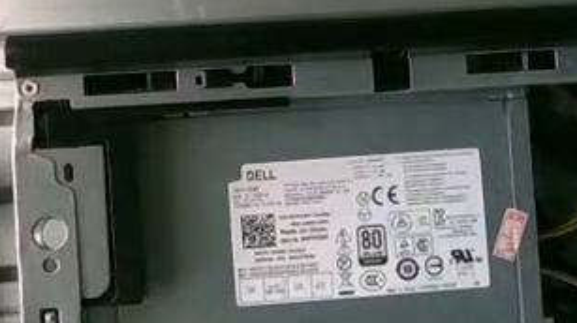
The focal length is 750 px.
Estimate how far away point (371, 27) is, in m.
0.22
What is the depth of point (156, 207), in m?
0.22
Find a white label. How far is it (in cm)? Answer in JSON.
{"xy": [367, 226], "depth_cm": 22.6}
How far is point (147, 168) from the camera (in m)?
0.22
